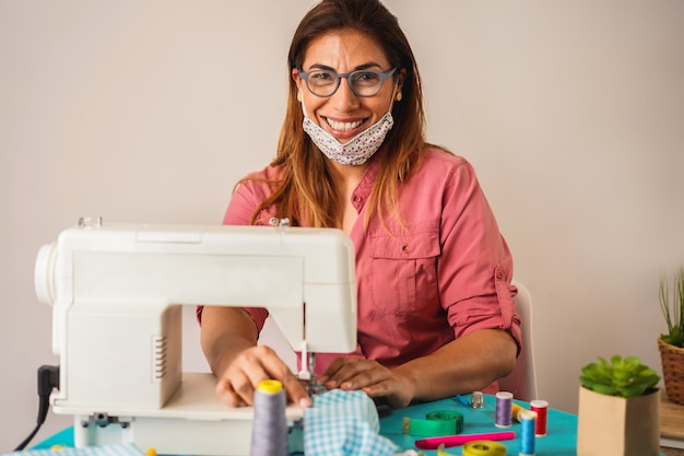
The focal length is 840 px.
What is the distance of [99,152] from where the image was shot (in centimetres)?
280

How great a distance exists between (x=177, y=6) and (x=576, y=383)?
1900 mm

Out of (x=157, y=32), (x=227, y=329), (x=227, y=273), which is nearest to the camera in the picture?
(x=227, y=273)

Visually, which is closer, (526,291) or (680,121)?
(526,291)

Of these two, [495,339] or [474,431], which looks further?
[495,339]

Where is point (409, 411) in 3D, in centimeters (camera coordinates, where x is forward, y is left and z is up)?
(161, -13, -35)

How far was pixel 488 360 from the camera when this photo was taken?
1.84 meters

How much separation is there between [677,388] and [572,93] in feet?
3.37

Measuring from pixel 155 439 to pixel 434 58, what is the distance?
1798 mm

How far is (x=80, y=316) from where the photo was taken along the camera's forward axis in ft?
4.54

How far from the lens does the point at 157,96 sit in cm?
279

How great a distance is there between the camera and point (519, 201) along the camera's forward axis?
2879mm

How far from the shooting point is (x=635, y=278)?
292cm

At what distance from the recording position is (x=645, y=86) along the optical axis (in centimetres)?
283

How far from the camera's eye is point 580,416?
1334 millimetres

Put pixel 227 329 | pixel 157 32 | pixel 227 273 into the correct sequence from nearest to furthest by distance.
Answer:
pixel 227 273 → pixel 227 329 → pixel 157 32

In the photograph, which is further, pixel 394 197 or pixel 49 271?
pixel 394 197

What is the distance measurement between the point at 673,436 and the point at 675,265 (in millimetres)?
658

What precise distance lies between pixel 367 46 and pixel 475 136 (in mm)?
921

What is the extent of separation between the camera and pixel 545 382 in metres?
2.97

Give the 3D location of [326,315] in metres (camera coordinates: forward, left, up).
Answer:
(1.42, 0.03, -0.15)

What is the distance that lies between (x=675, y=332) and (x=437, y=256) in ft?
3.81

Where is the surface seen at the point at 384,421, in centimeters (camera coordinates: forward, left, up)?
(154, -8, -35)
